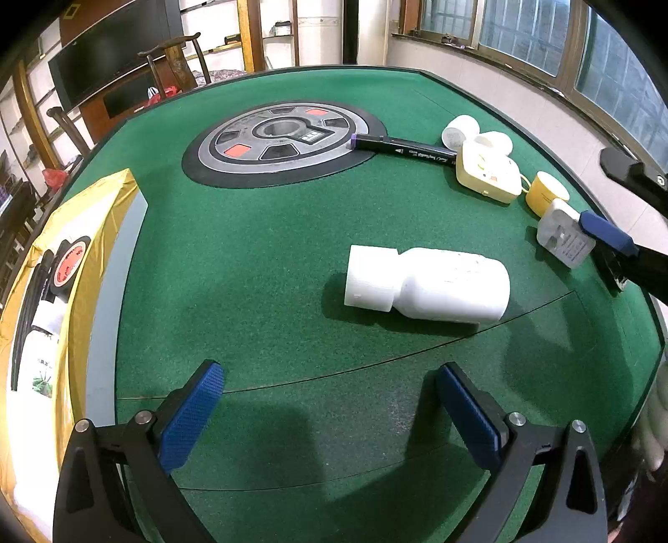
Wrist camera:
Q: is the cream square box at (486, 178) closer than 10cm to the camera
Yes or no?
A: no
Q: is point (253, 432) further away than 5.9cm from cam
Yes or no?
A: yes
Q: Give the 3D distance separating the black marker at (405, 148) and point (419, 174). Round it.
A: My estimate is 3cm.
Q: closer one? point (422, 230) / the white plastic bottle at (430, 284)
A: The white plastic bottle at (430, 284) is nearer the lens.
